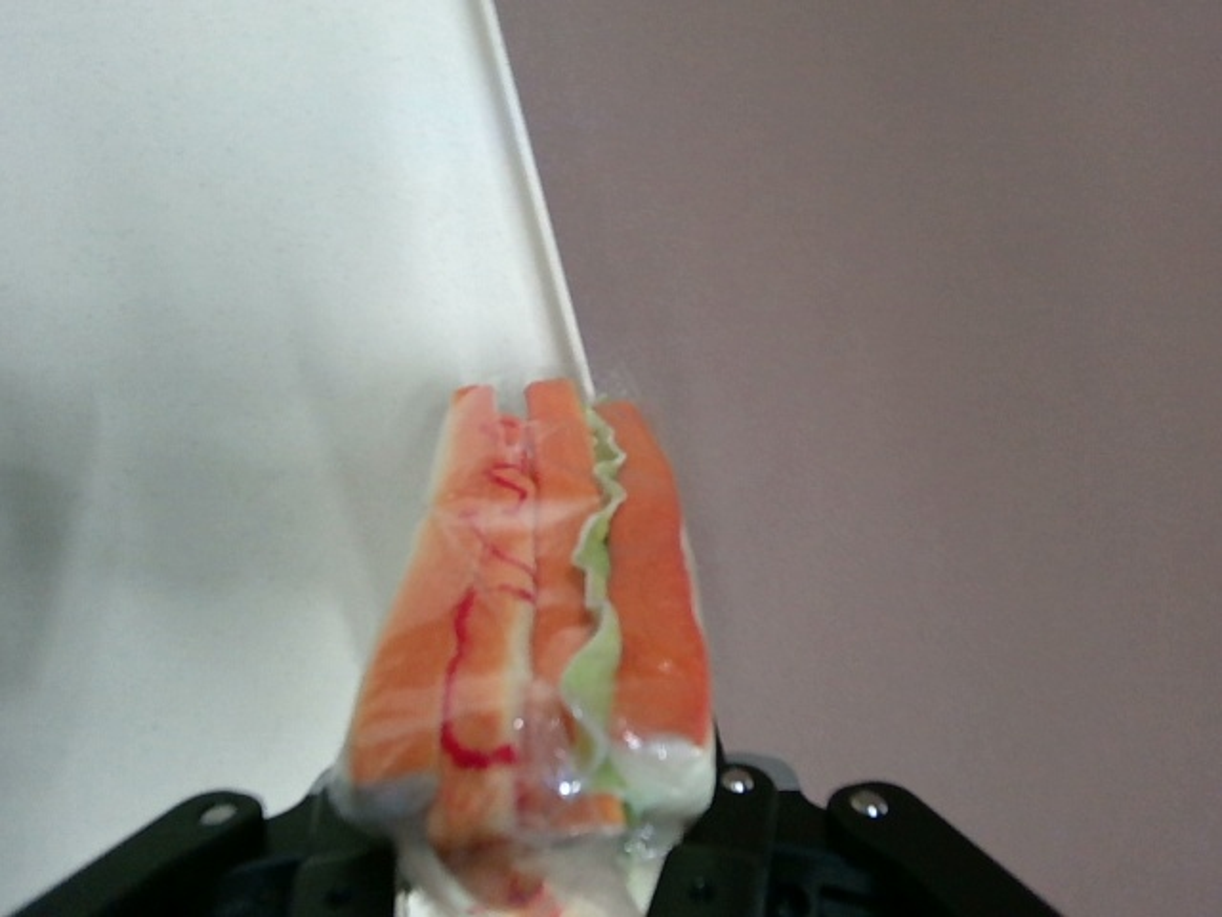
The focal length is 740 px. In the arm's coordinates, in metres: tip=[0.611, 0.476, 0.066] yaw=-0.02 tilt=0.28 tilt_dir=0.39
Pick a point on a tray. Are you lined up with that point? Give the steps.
Tray: at (212, 383)
Where the gripper would land: (573, 712)
Gap right in the image ~ -0.086 m
Gap up in the image ~ 0.075 m
Image right, in the arm's axes = (cos(yaw), sin(yaw)) = (cos(-0.02), sin(-0.02)) = (1.000, -0.020)
Image up, in the arm's axes = (-sin(yaw), cos(yaw)) = (0.020, 1.000)
Move = gap right * image right + gap up * image up = -0.086 * (1.000, -0.020) + 0.075 * (0.020, 1.000) = (-0.084, 0.077) m
Goal = tip + move = (0.611, 0.476) + (-0.084, 0.077) = (0.527, 0.553) m
Length of the move = sqrt((-0.084)**2 + 0.077**2) = 0.114 m
Lined up (within 0.02 m)? 0.114 >= 0.02, so no
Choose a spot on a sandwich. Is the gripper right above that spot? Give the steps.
Sandwich: at (537, 612)
Where the gripper would land: (573, 712)
Gap right in the image ~ -0.013 m
Gap up in the image ~ 0.030 m
Image right, in the arm's axes = (cos(yaw), sin(yaw)) = (cos(-0.02), sin(-0.02)) = (1.000, -0.020)
Image up, in the arm's axes = (-sin(yaw), cos(yaw)) = (0.020, 1.000)
Move = gap right * image right + gap up * image up = -0.013 * (1.000, -0.020) + 0.030 * (0.020, 1.000) = (-0.012, 0.030) m
Goal = tip + move = (0.611, 0.476) + (-0.012, 0.030) = (0.599, 0.506) m
Length of the move = sqrt((-0.012)**2 + 0.030**2) = 0.032 m
Lined up (within 0.02 m)? 0.032 >= 0.02, so no
